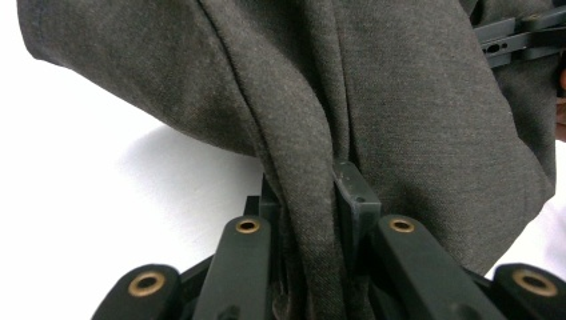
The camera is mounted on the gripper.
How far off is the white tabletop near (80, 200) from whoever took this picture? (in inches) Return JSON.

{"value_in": 6.7}

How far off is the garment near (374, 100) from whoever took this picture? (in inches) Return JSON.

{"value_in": 4.0}

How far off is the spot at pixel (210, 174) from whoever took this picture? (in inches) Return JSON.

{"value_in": 8.0}

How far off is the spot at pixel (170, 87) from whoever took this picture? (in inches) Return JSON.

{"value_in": 3.4}

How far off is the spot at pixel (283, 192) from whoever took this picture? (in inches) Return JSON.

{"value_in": 3.1}

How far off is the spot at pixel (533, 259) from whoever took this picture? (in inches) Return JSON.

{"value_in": 11.2}

